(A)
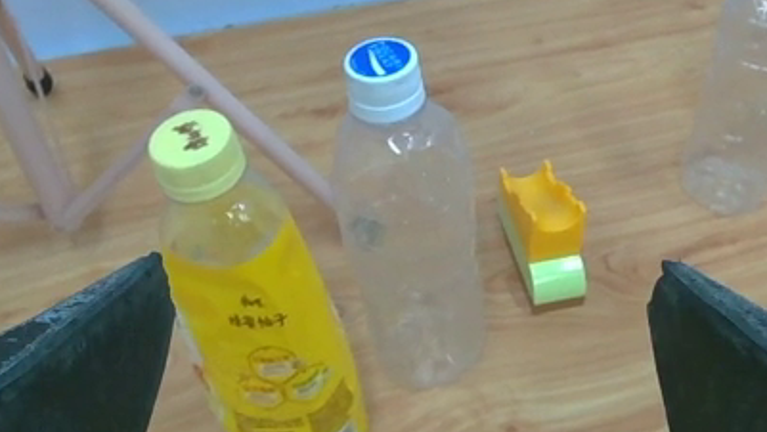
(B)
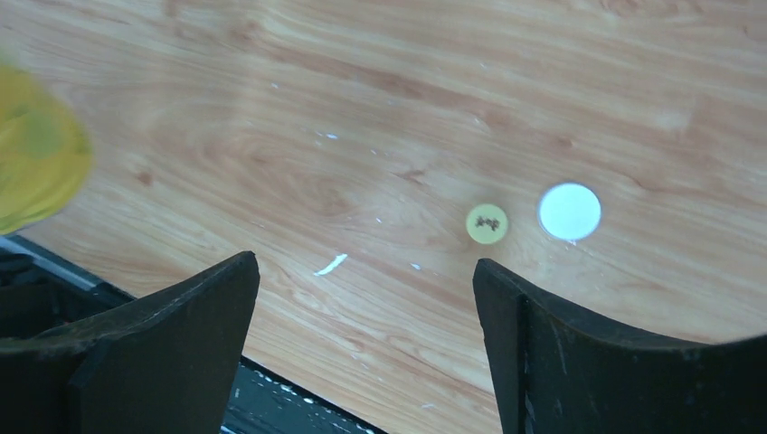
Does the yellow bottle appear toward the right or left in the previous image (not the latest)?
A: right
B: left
B: left
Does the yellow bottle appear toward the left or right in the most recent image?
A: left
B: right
A: left
